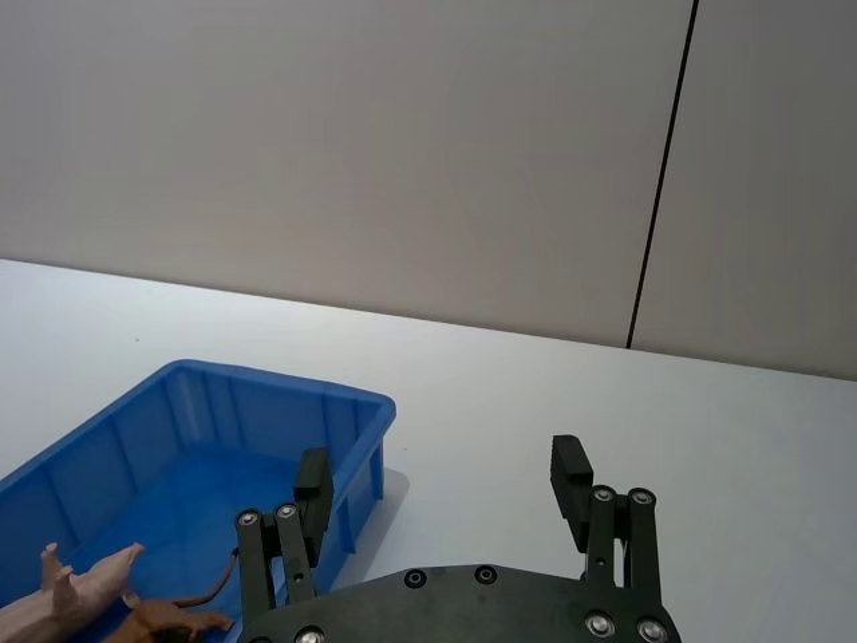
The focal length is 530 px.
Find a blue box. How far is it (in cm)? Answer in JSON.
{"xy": [204, 442], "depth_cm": 40.4}
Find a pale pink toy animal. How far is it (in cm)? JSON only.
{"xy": [70, 599], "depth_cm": 25.5}
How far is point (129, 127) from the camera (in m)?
0.61
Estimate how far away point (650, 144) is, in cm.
46.4
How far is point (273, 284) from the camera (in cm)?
64.8
